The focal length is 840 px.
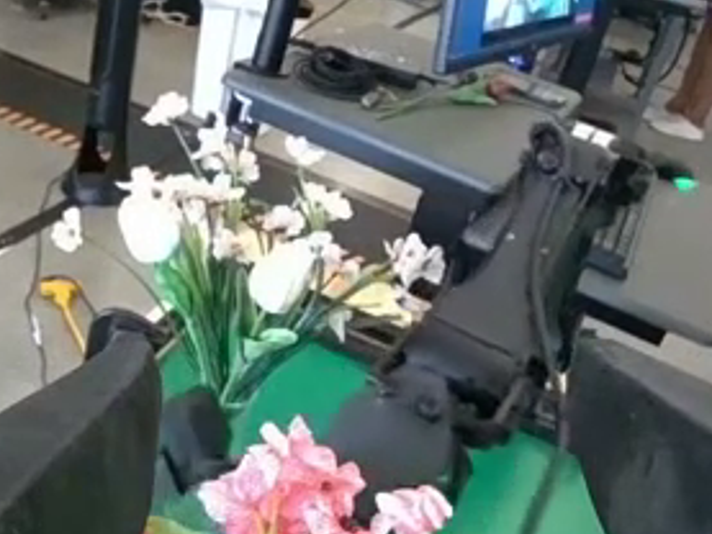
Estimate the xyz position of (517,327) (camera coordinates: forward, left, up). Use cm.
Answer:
(48.9, -9.2, -3.4)

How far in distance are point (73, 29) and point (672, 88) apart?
10.465 feet

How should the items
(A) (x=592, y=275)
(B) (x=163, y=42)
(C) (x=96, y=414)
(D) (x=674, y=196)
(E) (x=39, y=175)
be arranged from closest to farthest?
(C) (x=96, y=414) → (A) (x=592, y=275) → (D) (x=674, y=196) → (E) (x=39, y=175) → (B) (x=163, y=42)

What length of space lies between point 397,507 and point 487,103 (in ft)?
3.805

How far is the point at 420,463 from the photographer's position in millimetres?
399

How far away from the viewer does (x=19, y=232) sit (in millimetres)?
2440

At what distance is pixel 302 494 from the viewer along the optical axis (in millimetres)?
297

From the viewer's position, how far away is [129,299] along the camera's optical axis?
7.595 ft

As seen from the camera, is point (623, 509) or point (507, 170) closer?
point (623, 509)

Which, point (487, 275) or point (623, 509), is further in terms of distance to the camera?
point (487, 275)

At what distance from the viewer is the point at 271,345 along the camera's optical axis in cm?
53.8

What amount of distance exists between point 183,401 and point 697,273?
972 millimetres

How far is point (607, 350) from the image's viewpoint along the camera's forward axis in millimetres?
101

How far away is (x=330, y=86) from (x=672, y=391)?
3.960ft

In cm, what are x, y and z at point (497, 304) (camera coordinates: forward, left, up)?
(49.9, -8.2, -2.1)

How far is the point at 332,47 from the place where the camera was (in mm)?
1338

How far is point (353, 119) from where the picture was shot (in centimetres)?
118.9

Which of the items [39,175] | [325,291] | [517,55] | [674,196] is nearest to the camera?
[325,291]

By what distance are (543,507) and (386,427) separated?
19.07 inches

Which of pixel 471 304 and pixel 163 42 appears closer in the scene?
pixel 471 304

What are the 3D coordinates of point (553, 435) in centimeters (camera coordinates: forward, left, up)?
(92.2, -21.0, -18.0)

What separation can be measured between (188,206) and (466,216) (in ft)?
2.096

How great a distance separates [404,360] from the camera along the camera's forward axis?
0.478 m
